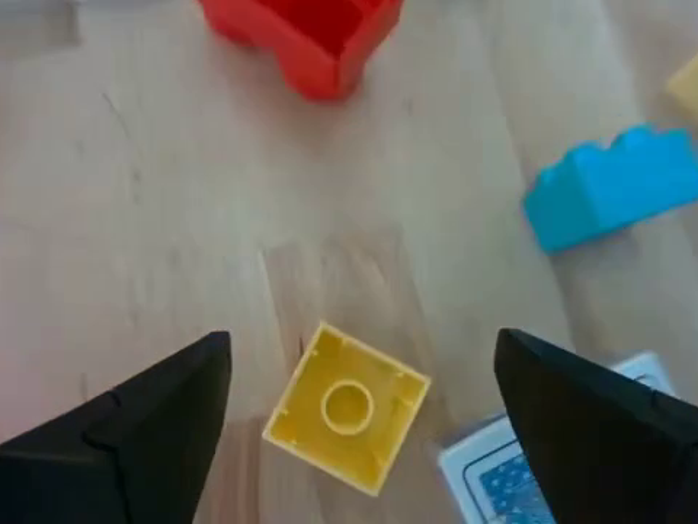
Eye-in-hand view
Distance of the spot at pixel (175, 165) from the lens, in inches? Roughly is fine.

about 6 inches

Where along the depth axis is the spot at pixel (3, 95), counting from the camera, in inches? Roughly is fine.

about 6 inches

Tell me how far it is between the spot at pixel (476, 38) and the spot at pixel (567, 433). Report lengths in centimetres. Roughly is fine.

about 13 centimetres

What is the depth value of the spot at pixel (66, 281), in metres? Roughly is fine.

about 0.14 metres

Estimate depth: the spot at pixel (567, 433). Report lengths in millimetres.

about 81 millimetres

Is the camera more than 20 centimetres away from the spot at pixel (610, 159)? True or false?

false

